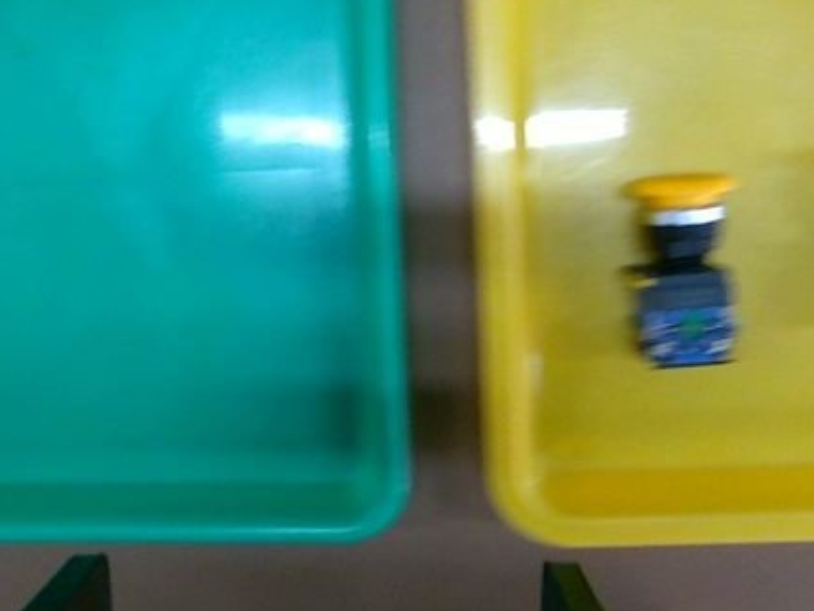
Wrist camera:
How far is it from the fingertips to the green tray at 99,71 in inches? Tell me briefly.
=> 10.3 inches, roughly.
What is the forward (approach-axis) distance from the jaw tips to the yellow tray at 742,14 in inches? Tell me briefly.
=> The yellow tray at 742,14: 6.3 inches.
Compute the lateral displacement of the yellow tray at 742,14 from the center of the fingertips. I need it in inches. Tell me briefly.
=> Looks like 6.4 inches to the right.
My camera shows the yellow tray at 742,14; should I move up or down in this frame to point straight at it? Tell me briefly.
=> Up in the wrist-cam view.
